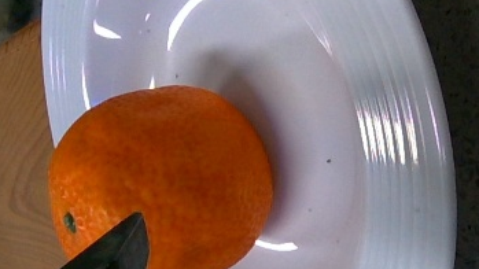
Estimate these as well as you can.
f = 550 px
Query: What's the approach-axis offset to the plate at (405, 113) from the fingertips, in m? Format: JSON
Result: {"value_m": 0.034}
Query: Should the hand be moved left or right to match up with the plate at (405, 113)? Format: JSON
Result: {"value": "right"}
